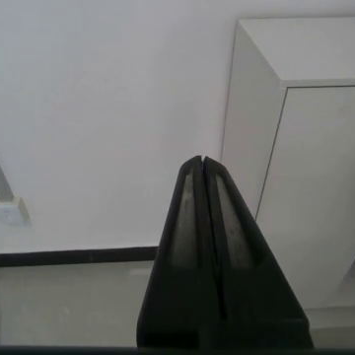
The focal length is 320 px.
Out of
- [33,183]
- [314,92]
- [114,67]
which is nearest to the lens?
[314,92]

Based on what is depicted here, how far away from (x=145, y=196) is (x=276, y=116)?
0.499 m

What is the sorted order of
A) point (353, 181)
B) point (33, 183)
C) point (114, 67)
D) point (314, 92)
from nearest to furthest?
1. point (314, 92)
2. point (353, 181)
3. point (114, 67)
4. point (33, 183)

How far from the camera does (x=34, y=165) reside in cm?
74.8

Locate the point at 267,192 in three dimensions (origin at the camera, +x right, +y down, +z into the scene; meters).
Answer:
(0.134, 0.023, 0.481)

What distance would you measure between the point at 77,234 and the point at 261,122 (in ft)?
2.155

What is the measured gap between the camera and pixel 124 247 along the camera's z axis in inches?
38.13

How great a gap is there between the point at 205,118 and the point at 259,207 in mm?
274

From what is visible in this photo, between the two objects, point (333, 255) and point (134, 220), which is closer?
point (333, 255)

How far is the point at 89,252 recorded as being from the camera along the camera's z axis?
959 mm

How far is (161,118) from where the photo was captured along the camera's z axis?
693 millimetres

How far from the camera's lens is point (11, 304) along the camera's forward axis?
35.87 inches

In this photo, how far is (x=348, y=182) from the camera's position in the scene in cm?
49.3

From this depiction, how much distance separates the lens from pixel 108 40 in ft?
1.922

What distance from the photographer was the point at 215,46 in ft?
1.983

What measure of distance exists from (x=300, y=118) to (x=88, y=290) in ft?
2.593

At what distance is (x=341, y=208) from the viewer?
0.533m

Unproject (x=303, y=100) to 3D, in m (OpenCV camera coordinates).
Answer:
(0.150, -0.092, 0.385)

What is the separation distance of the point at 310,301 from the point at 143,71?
25.71 inches

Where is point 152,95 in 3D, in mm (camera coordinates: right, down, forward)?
(-51, -167, 659)

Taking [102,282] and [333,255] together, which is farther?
[102,282]

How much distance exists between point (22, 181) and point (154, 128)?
35.3 cm
